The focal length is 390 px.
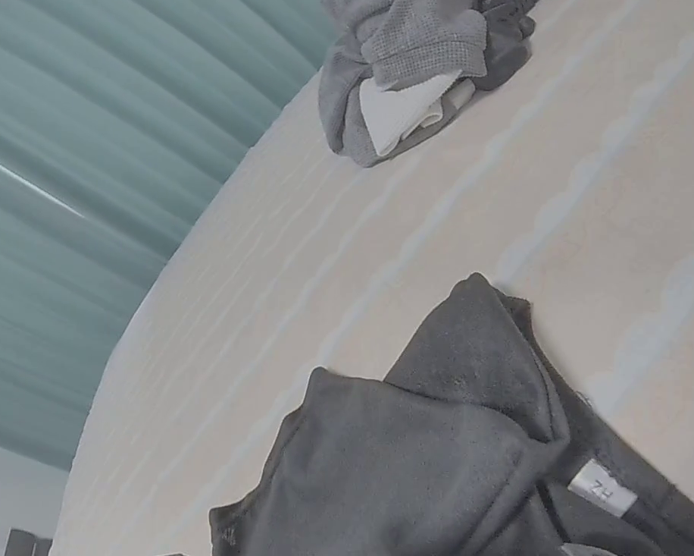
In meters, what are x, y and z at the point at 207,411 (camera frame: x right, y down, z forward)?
(-0.137, 0.125, 0.354)

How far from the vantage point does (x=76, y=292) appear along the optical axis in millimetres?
1579

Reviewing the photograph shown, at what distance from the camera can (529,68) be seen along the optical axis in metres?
0.273

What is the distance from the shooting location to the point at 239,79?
1.402 meters

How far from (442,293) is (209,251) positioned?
2.177 ft

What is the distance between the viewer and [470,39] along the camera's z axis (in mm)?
268

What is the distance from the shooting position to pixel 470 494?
0.106 metres

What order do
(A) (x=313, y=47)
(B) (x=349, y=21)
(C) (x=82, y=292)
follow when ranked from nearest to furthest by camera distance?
(B) (x=349, y=21) < (A) (x=313, y=47) < (C) (x=82, y=292)

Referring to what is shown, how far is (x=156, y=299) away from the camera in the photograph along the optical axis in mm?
1085

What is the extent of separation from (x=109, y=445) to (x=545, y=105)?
2.759 feet

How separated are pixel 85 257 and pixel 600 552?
6.184ft

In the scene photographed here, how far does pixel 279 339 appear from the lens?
1.039ft

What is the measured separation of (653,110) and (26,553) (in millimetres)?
2801

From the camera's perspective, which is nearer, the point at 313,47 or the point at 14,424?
the point at 313,47

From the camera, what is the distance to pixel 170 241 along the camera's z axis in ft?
5.261

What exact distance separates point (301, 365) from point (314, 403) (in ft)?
0.188

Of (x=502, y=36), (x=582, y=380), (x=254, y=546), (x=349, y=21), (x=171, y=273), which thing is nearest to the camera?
(x=582, y=380)

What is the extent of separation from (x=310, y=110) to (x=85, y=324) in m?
1.520

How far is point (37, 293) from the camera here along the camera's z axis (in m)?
1.523

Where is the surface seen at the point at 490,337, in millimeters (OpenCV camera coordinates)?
(53, 21, 139)

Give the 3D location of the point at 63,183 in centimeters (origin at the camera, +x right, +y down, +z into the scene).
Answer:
(-111.1, -41.8, 137.9)

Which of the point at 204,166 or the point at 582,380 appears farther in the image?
the point at 204,166
